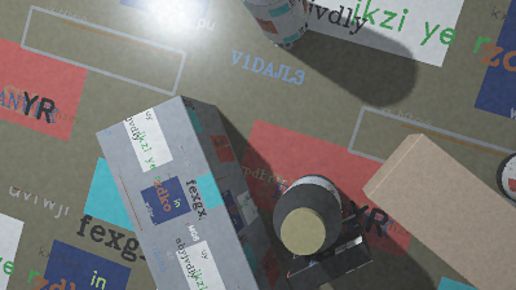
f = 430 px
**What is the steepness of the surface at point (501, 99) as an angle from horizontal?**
0°

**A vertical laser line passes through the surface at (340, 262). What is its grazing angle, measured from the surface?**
90°

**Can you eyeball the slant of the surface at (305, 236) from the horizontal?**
0°

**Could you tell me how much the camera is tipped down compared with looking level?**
80°

